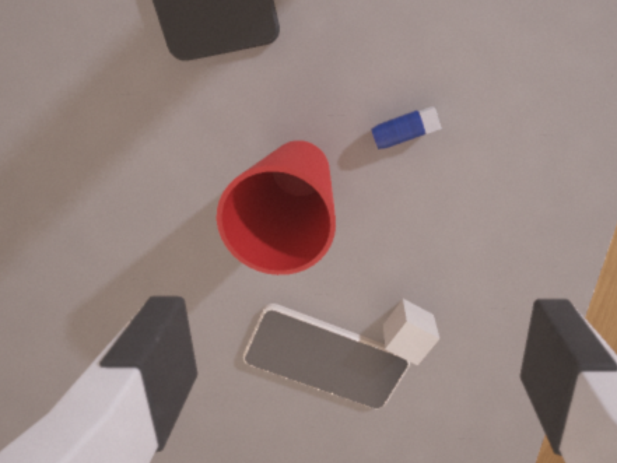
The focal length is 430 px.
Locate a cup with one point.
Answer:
(280, 211)

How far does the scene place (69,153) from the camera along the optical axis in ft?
1.134

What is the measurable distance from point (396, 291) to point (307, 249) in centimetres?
13.6

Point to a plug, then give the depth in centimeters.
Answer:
[406, 127], 29.0 centimeters

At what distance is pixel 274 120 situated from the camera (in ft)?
1.040

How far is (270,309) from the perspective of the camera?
378mm

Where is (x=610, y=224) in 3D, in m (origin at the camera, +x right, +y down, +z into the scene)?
(0.242, -0.005, 0.321)

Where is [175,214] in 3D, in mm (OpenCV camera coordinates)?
(-105, -14, 358)

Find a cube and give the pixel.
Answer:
[410, 332]

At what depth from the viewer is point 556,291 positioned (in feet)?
1.153

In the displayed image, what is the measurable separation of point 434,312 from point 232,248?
0.205 m

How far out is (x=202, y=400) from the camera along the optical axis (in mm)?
440

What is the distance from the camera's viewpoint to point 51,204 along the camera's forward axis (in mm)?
366

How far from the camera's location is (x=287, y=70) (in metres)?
0.301

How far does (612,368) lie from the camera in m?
0.071

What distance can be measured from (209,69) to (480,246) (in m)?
0.248
